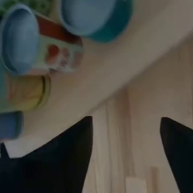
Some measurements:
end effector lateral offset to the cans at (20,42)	left 4 in
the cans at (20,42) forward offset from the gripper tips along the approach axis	3 in
